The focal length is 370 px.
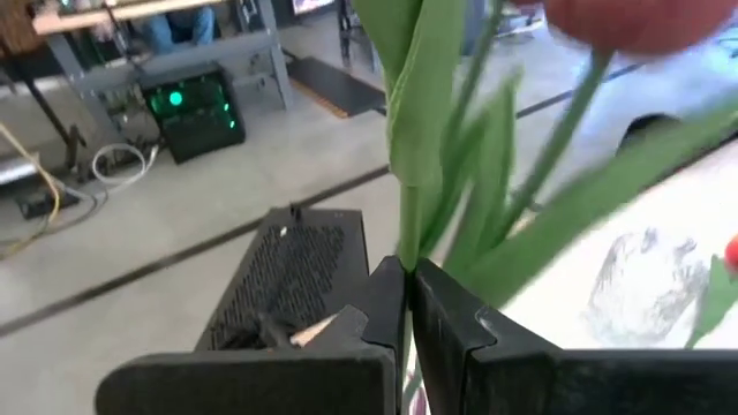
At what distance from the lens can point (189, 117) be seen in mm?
2203

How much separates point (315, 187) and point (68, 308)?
3.806 ft

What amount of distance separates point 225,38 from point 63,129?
1.103 metres

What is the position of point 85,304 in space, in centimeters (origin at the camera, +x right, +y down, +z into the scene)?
(-113.4, 37.0, 146.1)

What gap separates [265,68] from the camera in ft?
8.962

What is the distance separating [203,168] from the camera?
7.248 ft

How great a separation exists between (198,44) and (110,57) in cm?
49.4

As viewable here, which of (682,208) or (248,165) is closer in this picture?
(682,208)

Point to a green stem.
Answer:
[403,235]

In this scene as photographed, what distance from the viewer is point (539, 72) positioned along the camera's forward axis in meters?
3.073

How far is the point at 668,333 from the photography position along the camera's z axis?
327 millimetres

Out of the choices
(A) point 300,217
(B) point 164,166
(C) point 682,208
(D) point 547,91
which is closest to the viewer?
(C) point 682,208

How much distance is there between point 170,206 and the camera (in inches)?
76.16

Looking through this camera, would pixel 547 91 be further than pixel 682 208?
Yes

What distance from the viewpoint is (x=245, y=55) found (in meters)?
2.444

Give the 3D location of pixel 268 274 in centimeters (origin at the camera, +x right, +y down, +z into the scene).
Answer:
(-20.9, 12.8, 74.8)

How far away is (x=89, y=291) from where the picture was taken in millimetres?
1517
